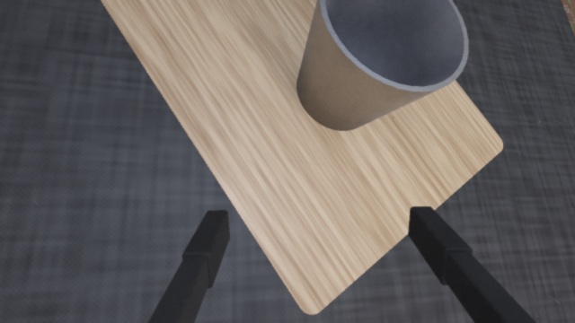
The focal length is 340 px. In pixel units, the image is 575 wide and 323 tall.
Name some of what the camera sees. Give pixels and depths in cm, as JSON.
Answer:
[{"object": "cup", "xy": [384, 48], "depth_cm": 24.1}]

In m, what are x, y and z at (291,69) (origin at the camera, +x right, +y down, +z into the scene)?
(0.003, -0.069, 0.251)

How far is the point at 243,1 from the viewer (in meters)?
0.258

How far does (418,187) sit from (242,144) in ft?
0.438

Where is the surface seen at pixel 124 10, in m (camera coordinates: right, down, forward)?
(-0.110, -0.102, 0.227)

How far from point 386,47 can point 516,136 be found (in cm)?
15.5

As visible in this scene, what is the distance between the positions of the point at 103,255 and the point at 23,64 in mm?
124

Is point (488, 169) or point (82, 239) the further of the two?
point (488, 169)

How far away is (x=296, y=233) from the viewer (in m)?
0.212

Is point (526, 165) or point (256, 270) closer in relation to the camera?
point (256, 270)

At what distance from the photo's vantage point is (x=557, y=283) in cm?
25.8

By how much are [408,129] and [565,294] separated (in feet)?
0.568

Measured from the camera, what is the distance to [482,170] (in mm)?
273

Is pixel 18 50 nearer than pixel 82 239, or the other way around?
pixel 82 239

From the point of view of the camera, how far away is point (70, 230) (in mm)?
179

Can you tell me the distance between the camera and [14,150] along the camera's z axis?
0.183 metres

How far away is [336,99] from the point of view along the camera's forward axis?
0.200m

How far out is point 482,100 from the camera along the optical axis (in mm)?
299
